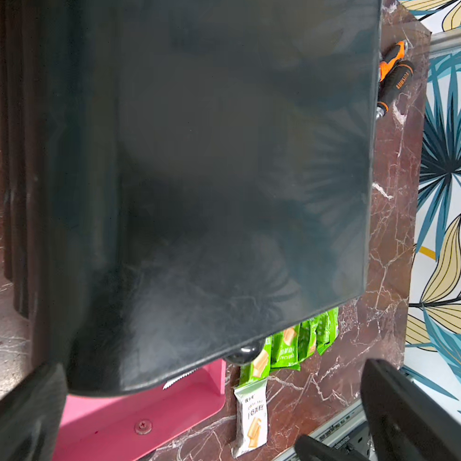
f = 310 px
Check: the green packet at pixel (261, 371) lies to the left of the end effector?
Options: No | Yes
No
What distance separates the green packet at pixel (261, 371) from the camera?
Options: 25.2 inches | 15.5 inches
15.5 inches
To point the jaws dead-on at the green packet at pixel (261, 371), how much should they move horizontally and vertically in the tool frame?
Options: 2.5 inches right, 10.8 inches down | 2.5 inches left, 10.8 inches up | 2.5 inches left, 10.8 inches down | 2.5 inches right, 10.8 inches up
2.5 inches right, 10.8 inches down
